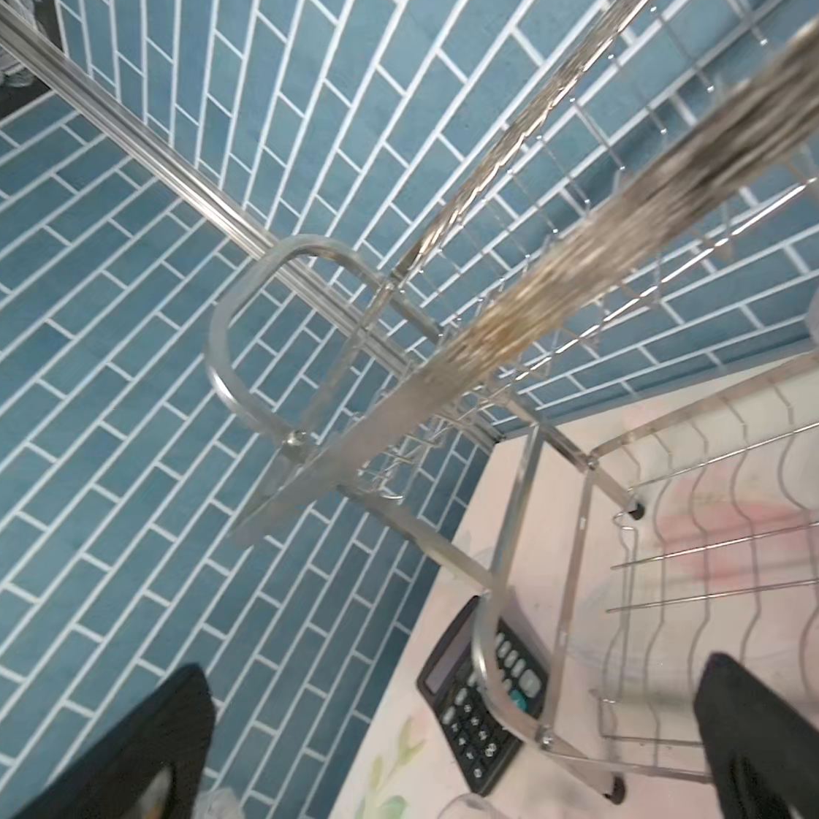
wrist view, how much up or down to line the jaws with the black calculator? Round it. Seen from the wrist camera, the black calculator sits off the gripper axis vertically, at 39 centimeters down.
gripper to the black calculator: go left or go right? In the photo, the black calculator is found to the right of the gripper.
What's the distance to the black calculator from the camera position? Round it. From where the picture was taken, the black calculator is about 46 centimeters away.
